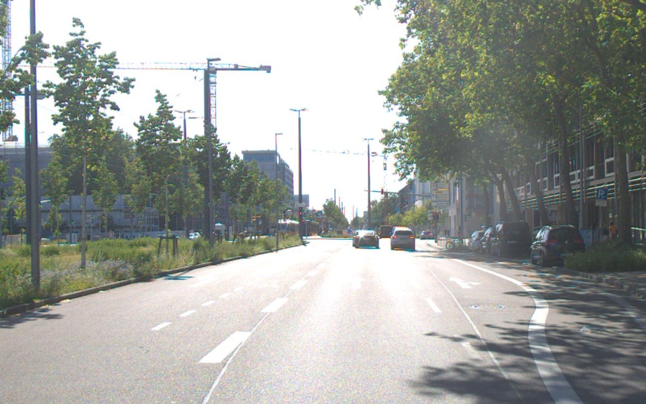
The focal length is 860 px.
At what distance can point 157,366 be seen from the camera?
31.8 ft

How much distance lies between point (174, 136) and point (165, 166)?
1.08 meters

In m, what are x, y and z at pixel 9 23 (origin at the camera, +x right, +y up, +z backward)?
(-5.47, 2.97, -15.53)

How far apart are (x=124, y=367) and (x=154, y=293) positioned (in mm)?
10341

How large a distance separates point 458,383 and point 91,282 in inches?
539

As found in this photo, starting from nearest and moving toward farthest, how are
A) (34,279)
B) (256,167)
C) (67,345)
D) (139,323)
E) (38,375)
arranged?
1. (38,375)
2. (67,345)
3. (139,323)
4. (34,279)
5. (256,167)

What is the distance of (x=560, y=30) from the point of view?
21368 mm

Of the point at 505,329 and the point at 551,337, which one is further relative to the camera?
the point at 505,329

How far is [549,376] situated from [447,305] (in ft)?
25.9

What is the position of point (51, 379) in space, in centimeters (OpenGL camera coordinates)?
(-275, -172, -887)

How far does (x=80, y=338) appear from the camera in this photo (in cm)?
1213

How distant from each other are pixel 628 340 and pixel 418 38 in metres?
14.9

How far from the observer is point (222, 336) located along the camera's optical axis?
1231 cm

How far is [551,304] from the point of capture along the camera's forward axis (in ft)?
55.8

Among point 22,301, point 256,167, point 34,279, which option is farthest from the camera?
point 256,167

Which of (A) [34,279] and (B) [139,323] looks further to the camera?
(A) [34,279]

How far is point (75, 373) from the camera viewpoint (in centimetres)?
927

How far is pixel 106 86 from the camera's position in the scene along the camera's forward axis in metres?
22.8

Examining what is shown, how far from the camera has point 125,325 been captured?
13.7 m

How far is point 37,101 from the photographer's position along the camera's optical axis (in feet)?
61.4

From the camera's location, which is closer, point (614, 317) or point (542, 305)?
point (614, 317)

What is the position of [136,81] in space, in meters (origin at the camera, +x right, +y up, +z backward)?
(-4.86, 2.99, -23.00)

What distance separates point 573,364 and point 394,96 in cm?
6483
